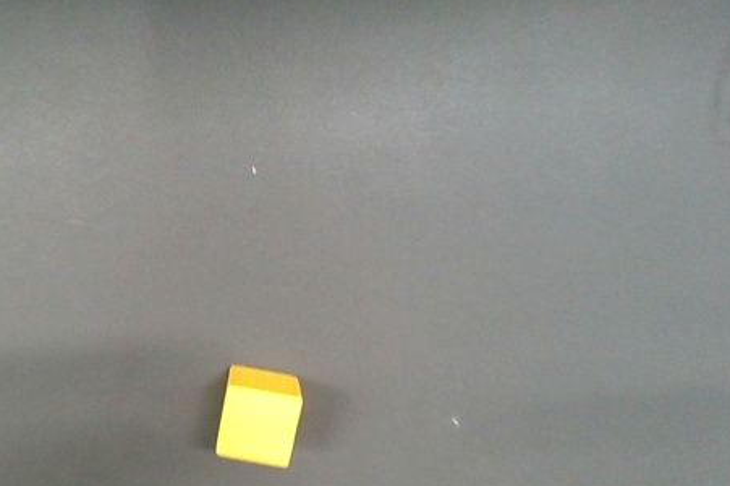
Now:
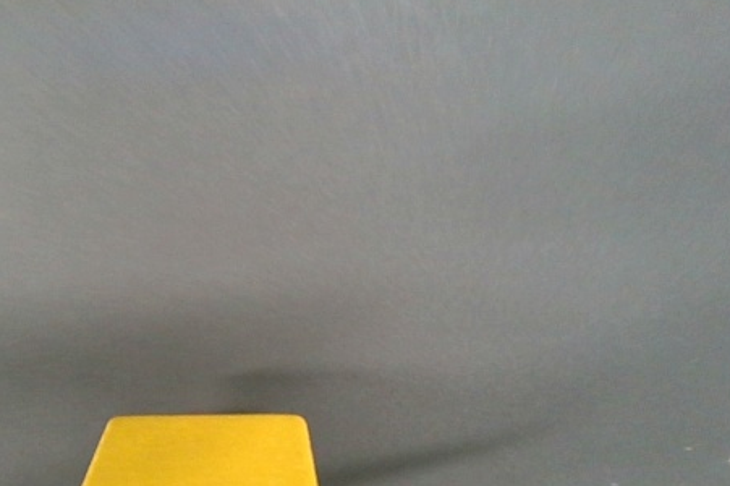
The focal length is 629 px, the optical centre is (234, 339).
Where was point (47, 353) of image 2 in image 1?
[159, 315]
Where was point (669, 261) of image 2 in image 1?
[429, 328]
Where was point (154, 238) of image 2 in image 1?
[216, 276]
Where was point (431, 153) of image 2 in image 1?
[336, 264]
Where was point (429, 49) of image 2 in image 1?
[341, 224]
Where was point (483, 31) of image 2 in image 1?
[363, 222]
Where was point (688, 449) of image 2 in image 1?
[431, 414]
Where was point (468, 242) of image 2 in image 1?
[346, 303]
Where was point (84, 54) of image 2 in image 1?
[205, 198]
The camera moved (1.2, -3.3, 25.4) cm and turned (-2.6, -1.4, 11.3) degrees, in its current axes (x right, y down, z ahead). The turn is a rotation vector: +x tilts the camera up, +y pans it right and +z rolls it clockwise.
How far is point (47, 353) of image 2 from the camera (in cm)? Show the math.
Same point in image 1: (159, 315)
Lens distortion: small
With the camera's turn undone = (159, 315) rotated by (2.6, 1.4, -11.3) degrees = (168, 300)
Disparity in x = 168 - 47 = 121 px
Pixels from centre = 168 - 234 = -66 px
Depth = (focal length · move right - pixels from centre · move ahead) / disparity = (629 · 1.2 - (-66) · 25.4) / 121 = (754.8 - (-1676.4)) / 121 = 2431.2 / 121 = 20.1 cm
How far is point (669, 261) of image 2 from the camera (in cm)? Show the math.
Same point in image 1: (429, 328)
Lens distortion: small
With the camera's turn undone = (429, 328) rotated by (2.6, 1.4, -11.3) degrees = (438, 259)
Disparity in x = 438 - 669 = -231 px
Pixels from centre = 438 - 234 = 204 px
Depth = (focal length · move right - pixels from centre · move ahead) / disparity = (629 · 1.2 - 204 · 25.4) / (-231) = (754.8 - 5181.6) / (-231) = -4426.8 / (-231) = 19.2 cm
